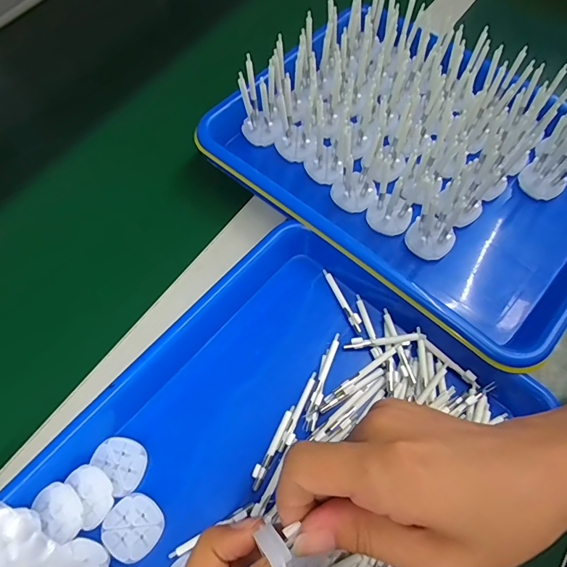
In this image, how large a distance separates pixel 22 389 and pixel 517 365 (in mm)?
701

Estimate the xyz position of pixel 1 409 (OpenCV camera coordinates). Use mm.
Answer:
(-427, 192, 639)

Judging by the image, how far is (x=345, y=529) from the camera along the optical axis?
6.60 inches

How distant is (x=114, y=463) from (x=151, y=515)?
4.3cm

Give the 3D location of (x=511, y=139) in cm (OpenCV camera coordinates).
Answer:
(19.7, -12.4, 35.6)

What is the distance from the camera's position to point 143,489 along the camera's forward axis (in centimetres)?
27.4

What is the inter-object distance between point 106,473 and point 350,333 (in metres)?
0.193

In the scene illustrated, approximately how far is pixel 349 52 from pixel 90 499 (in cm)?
43.3

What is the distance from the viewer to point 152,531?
26.0 cm

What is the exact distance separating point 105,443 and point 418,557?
215 millimetres

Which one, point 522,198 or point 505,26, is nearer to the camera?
point 522,198

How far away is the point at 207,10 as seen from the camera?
0.768m

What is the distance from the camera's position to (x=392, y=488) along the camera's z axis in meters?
0.152

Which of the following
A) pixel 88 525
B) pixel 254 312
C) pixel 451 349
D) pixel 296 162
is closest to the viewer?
pixel 88 525

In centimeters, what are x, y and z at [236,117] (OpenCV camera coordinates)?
(-4.2, -15.3, 39.1)

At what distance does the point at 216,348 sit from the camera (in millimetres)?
322

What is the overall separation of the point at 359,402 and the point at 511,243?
0.186 m

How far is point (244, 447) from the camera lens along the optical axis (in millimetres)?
293

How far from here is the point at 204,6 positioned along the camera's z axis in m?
0.765

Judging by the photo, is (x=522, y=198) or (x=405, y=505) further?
(x=522, y=198)

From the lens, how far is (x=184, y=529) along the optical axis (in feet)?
0.863

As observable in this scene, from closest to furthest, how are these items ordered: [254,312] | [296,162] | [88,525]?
[88,525], [254,312], [296,162]
